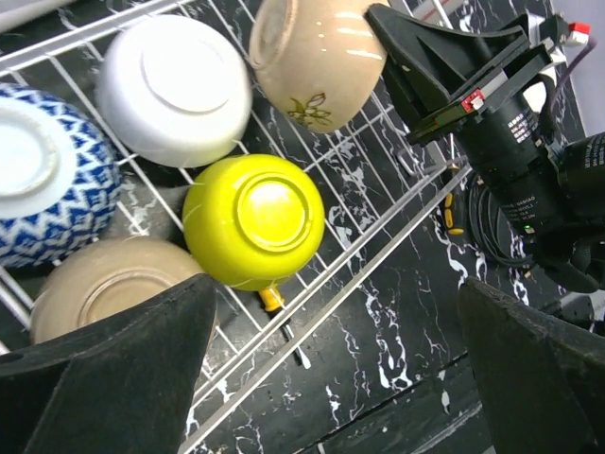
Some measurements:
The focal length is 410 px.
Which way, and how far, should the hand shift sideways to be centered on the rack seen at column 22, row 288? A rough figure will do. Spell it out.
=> Left twenty-three centimetres.
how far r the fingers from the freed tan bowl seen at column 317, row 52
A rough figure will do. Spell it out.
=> Seventeen centimetres.
